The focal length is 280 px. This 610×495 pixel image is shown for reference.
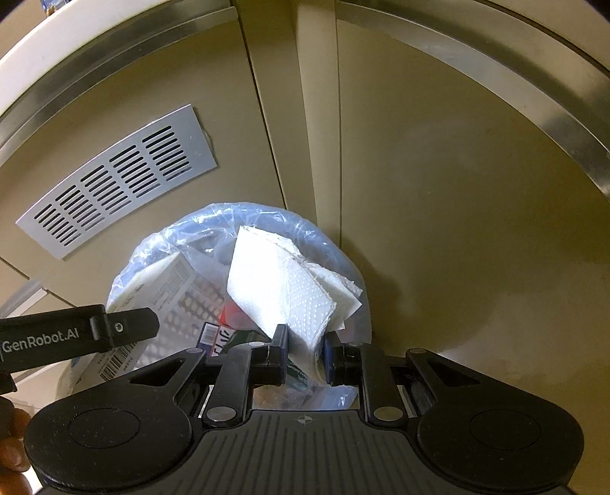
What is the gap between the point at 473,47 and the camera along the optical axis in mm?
75

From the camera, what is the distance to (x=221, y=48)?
166 millimetres

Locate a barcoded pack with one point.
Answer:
[214, 337]

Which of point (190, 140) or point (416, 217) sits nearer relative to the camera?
point (416, 217)

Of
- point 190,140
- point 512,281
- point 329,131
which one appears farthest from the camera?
point 329,131

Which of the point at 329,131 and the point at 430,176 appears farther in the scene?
the point at 329,131

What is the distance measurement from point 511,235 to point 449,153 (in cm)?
5.4

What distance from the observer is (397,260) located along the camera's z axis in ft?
0.83

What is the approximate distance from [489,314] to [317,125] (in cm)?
23.5

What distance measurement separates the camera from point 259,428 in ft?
0.17

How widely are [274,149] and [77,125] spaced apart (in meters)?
0.19

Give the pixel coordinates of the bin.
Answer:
(244,213)

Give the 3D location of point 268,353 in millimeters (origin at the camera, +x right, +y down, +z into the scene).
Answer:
(-11, 31, 94)

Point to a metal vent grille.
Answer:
[114,183]

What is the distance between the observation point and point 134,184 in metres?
0.22

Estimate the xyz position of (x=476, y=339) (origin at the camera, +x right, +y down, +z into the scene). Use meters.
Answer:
(0.125, 0.054, 0.172)

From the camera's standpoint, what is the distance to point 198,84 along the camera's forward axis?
183 millimetres

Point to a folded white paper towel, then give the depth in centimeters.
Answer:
(282,282), 14.4 centimeters

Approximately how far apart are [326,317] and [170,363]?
0.06 metres

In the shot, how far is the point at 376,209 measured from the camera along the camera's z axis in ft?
0.82

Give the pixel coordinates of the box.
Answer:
[160,282]

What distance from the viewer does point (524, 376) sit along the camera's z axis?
0.417 feet
